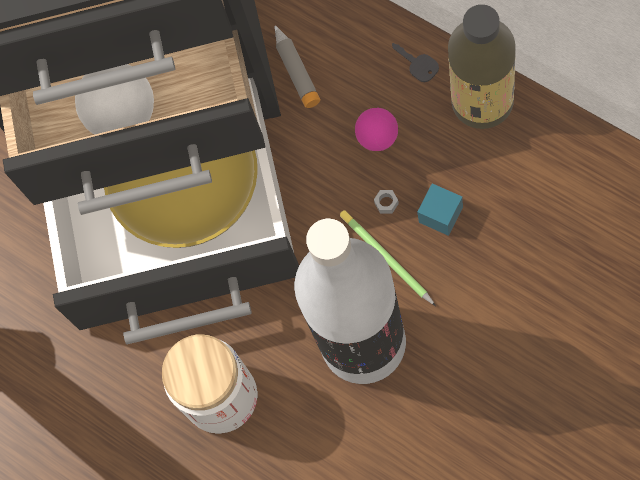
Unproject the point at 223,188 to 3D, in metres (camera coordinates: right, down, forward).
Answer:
(-0.089, -0.047, 1.361)

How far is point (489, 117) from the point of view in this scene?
134.4cm

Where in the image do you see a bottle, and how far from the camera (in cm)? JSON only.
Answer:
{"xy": [482, 68], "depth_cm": 125.2}

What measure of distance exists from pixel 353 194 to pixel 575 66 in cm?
79.3

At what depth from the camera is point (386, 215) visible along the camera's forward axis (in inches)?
53.28

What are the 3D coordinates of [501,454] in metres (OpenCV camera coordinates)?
(0.156, 0.185, 1.276)

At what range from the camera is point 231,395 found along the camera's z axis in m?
1.225

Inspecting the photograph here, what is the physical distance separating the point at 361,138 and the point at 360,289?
278 mm

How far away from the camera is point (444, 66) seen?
1.392 meters

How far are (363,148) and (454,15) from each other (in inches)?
30.66

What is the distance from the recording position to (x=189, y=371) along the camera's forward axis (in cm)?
121.7

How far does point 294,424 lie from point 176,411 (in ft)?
0.351

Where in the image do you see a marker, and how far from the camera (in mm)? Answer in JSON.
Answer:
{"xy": [296, 69], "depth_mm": 1390}

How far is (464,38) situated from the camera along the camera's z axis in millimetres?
1241

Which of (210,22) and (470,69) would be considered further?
(470,69)

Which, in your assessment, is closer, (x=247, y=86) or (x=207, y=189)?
(x=247, y=86)

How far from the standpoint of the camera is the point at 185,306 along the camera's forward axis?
4.423 feet

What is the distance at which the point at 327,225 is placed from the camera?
1038 millimetres

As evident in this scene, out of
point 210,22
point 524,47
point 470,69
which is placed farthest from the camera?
point 524,47
